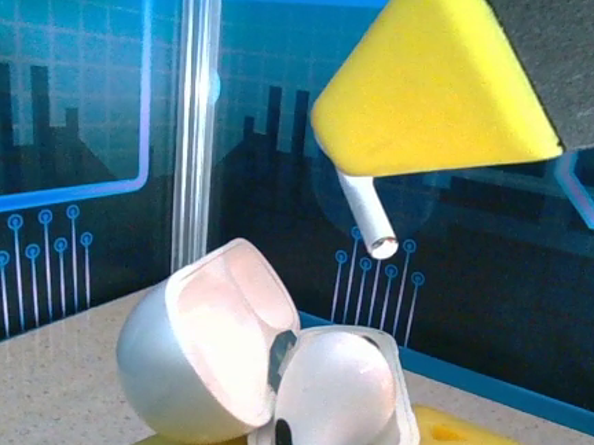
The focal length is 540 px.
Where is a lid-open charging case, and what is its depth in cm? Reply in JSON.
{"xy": [194, 345], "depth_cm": 5.8}
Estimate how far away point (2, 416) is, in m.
0.467
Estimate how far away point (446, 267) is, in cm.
65.4
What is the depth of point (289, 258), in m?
0.765
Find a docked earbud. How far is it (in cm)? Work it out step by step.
Location: (334, 400)
Edge pixels: (277, 396), (395, 396)
Span in the image = 395 - 277 = 118 px
Actual span: about 1.5 cm
Distance = focal length * actual span / span in the image = 540 * 1.5 / 118 = 6.9 cm
